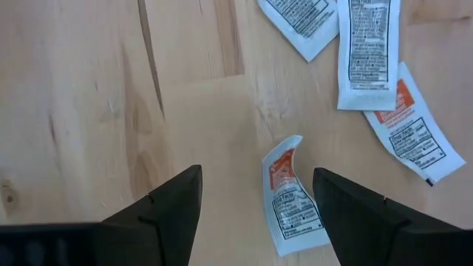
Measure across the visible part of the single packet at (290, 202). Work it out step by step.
Physical span ≈ 5.8 cm
Opposite edges: (275, 146), (303, 249)
Apparent span = √((303 - 275)² + (249 - 146)²) = 107 px
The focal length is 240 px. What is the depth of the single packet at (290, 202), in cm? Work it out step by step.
Distance from the camera = focal length · physical span / apparent span = 240 · 5.8 / 107 = 13.0 cm
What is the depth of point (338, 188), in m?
0.085
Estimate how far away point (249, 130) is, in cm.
12.3
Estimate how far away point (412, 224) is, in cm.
5.9
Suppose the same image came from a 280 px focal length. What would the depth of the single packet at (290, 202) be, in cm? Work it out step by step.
Distance from the camera = focal length · physical span / apparent span = 280 · 5.8 / 107 = 15.2 cm
